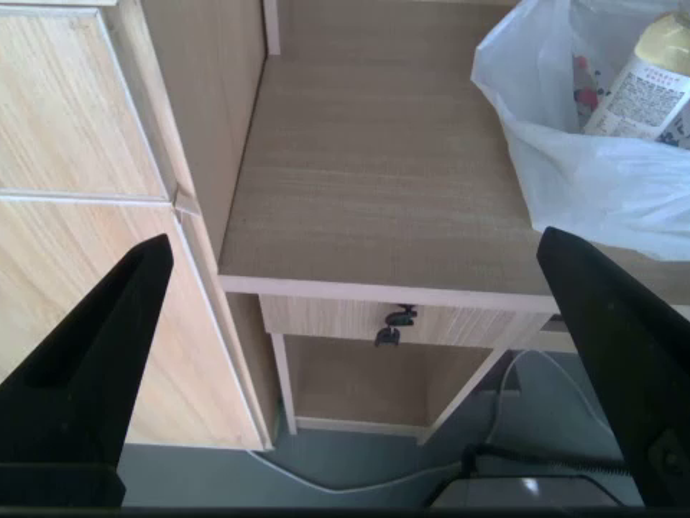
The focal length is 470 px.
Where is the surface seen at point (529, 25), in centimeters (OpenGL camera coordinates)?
(19.1, 24.3, -52.3)

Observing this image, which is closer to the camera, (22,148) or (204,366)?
(22,148)

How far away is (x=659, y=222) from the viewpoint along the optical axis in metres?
0.380

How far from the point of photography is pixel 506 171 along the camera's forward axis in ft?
1.589

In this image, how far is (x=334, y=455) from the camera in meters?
0.960

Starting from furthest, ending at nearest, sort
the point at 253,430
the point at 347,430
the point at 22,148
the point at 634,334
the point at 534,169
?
the point at 347,430
the point at 253,430
the point at 534,169
the point at 22,148
the point at 634,334

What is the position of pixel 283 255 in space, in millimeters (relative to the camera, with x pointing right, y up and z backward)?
(-53, 2, -412)

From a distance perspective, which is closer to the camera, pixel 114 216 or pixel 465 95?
pixel 114 216

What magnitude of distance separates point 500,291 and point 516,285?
0.050 ft

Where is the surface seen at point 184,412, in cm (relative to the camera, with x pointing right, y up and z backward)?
(-23.8, -22.8, -69.3)

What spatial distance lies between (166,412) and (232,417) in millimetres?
99

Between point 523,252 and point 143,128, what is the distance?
0.322 metres

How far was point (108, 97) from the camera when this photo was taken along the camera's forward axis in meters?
0.237

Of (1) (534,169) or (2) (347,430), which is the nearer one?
(1) (534,169)

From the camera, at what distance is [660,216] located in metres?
0.379

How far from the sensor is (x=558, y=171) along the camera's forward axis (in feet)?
1.369

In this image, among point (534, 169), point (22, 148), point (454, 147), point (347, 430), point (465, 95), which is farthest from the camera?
point (347, 430)

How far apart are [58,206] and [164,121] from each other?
0.347 feet

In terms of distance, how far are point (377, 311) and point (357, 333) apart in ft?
0.198

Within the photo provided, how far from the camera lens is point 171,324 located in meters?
0.448

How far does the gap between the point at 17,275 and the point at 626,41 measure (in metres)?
0.653

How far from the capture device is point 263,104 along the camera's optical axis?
0.522 metres

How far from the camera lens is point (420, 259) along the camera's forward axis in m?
0.417
